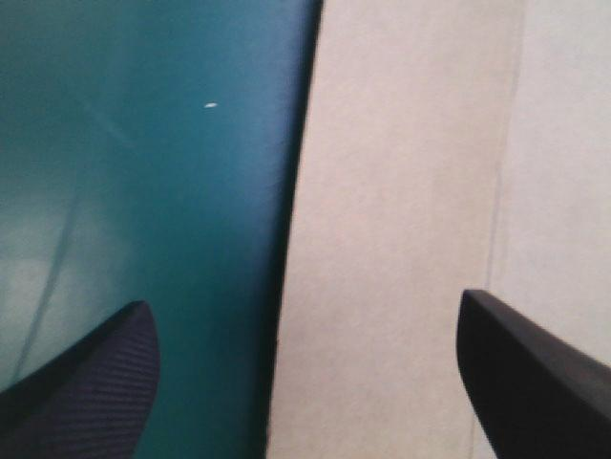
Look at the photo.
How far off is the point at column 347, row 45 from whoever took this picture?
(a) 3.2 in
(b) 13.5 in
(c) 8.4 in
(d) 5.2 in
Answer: (c)
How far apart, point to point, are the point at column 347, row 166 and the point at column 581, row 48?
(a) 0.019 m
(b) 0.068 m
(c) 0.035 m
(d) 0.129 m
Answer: (d)
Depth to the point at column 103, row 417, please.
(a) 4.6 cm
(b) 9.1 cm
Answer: (b)
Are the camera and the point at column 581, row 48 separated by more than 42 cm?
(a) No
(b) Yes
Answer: (a)
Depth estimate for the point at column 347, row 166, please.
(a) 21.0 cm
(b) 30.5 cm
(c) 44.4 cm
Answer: (a)
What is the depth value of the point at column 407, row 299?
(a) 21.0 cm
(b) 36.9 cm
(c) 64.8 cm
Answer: (a)
